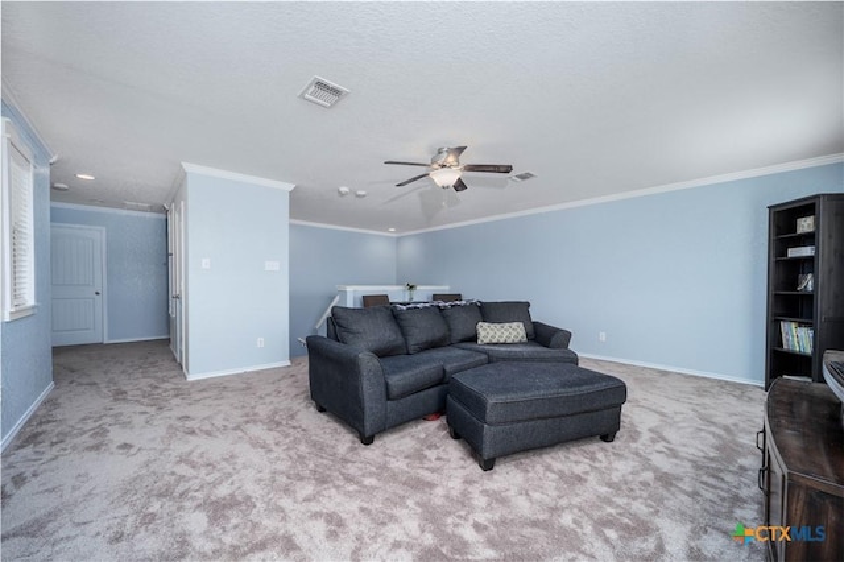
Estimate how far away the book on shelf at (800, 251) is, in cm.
307.4
